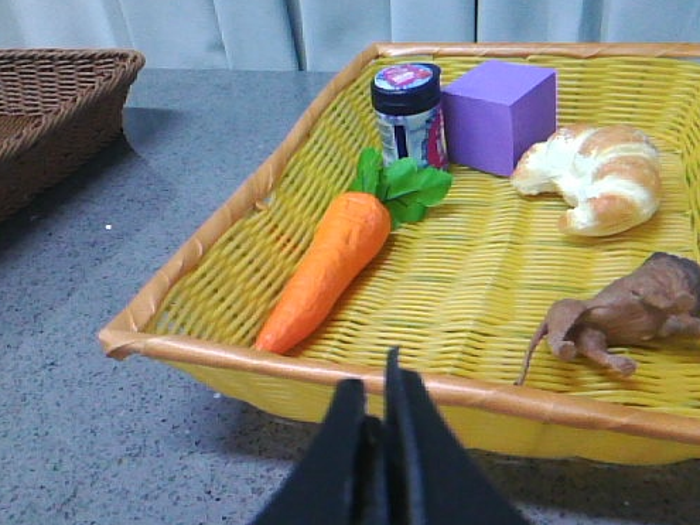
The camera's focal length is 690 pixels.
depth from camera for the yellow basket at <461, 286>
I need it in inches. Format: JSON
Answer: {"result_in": 16.1}
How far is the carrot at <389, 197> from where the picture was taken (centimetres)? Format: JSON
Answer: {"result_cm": 46.2}
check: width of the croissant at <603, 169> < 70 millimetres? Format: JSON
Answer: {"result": false}
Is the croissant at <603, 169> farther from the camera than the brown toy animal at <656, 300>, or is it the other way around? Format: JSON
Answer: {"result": "croissant"}
